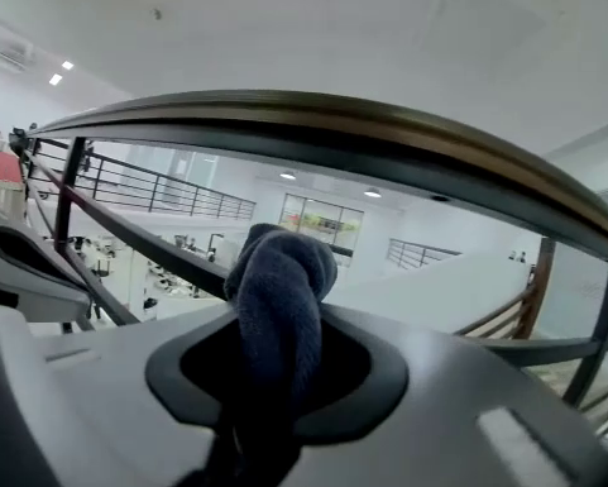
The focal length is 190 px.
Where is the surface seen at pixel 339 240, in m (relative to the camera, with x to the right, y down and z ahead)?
(1.489, -0.091, 8.085)

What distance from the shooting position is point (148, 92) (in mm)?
2054

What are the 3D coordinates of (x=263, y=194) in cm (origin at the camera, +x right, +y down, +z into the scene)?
(-179.5, -218.2, 816.8)

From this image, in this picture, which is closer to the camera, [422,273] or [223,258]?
[422,273]

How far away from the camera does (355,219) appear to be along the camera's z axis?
25.955ft

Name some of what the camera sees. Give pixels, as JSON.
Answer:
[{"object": "cloth", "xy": [281, 295]}]

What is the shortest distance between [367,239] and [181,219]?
6676mm

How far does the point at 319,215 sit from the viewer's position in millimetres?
8147

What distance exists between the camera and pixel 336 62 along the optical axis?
2351mm

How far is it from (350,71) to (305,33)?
1031mm

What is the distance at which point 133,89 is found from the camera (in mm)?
1779

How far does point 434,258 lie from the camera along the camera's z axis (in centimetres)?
404.9

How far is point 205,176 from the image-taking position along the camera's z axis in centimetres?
512.0

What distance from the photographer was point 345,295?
5.517 feet

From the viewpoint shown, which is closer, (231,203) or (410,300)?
(410,300)

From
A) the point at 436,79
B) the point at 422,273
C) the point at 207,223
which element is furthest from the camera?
the point at 207,223

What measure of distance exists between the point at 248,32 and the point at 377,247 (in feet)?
25.545

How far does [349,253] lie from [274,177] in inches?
176.64
